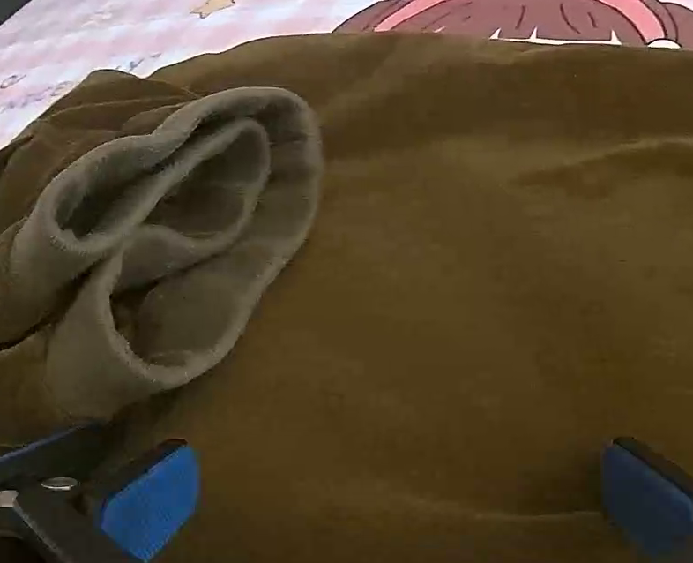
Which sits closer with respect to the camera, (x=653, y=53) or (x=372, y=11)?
(x=653, y=53)

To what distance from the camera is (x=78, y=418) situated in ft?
0.556

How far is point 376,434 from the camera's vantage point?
0.168m

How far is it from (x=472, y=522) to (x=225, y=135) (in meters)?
0.124

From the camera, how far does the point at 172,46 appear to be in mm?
396

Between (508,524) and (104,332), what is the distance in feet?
0.353

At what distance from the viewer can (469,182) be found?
0.698ft

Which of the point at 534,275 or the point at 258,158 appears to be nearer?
the point at 534,275

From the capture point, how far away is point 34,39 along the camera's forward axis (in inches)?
20.59

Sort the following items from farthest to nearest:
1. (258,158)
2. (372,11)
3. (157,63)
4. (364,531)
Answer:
(157,63) > (372,11) > (258,158) > (364,531)

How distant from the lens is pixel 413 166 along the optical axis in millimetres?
225

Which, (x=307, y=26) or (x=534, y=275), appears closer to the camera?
(x=534, y=275)

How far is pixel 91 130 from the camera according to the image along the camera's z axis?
0.243 m

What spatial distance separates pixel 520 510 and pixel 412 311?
0.224 ft

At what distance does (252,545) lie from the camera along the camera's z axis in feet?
0.495

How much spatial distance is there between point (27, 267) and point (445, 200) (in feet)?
0.424

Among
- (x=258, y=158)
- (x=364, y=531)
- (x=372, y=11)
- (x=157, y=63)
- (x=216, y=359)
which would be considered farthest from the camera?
(x=157, y=63)

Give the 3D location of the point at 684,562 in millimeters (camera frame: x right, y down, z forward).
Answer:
(39, 33, 64)

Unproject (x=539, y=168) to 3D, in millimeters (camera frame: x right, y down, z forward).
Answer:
(62, -37, 207)

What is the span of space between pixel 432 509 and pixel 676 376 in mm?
70

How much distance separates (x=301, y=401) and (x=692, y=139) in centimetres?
14.6

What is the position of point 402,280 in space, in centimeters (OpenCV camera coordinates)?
(1.7, 0.0, 19.7)

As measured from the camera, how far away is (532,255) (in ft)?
0.617
